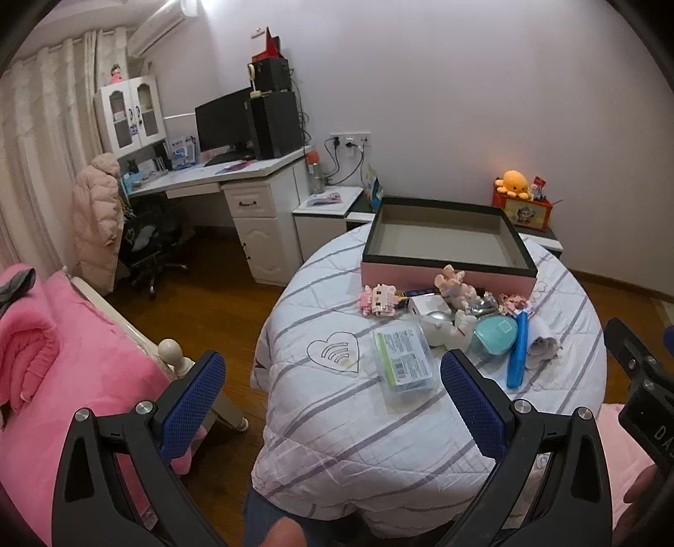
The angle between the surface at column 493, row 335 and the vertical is 84°.
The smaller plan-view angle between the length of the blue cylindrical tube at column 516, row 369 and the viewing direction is 30°.
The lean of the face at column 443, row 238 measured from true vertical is 89°.
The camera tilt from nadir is 52°.
